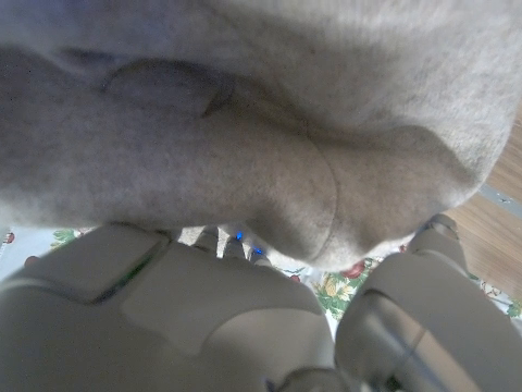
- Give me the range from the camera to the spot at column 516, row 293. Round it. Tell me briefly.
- Approximately 41 centimetres.
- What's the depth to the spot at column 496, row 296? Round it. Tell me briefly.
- Looks like 45 centimetres.
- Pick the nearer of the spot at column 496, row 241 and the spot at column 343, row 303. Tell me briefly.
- The spot at column 496, row 241 is closer.
